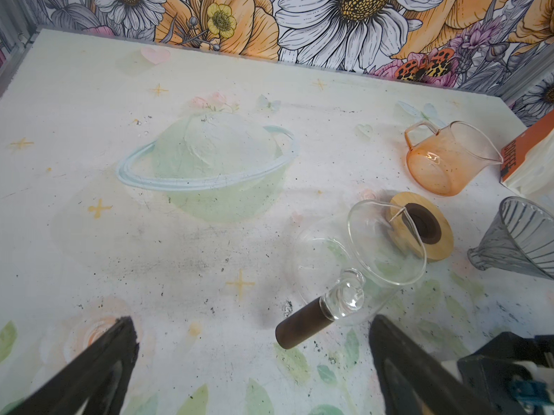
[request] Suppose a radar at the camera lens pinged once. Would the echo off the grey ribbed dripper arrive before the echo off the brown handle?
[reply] no
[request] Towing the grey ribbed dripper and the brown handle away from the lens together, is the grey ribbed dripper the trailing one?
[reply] no
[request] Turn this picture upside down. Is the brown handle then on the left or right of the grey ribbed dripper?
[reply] right
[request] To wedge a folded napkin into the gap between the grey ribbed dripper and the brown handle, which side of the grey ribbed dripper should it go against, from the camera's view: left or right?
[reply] left
